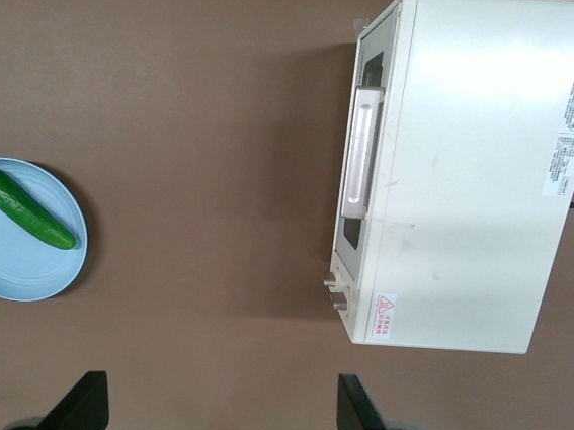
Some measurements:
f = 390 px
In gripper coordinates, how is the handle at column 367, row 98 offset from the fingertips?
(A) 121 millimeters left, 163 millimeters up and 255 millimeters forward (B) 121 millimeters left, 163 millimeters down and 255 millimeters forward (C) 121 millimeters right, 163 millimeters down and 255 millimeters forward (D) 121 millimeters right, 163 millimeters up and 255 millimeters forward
(D)
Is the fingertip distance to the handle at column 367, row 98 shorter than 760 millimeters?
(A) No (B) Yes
(B)
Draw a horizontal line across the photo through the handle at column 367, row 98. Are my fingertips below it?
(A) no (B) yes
(B)
